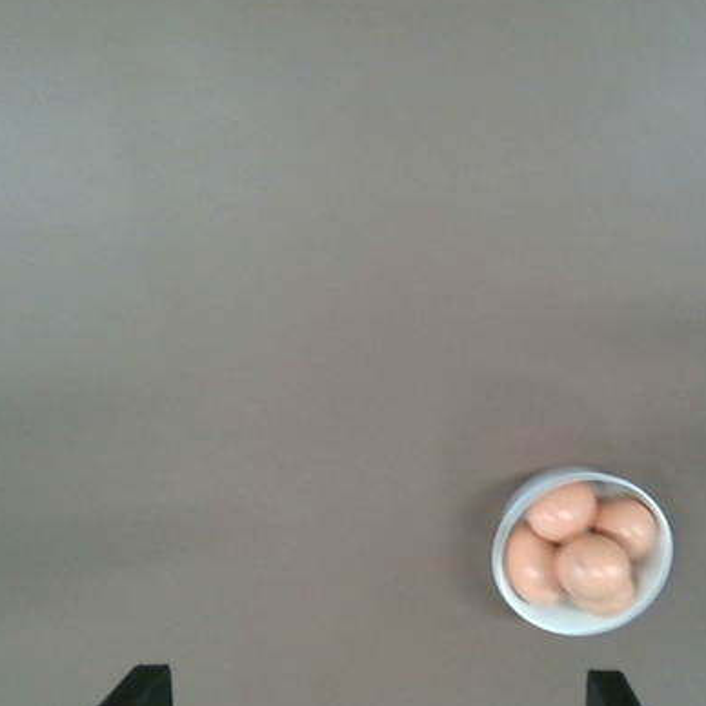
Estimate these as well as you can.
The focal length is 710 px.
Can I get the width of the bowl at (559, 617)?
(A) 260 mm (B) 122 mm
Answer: B
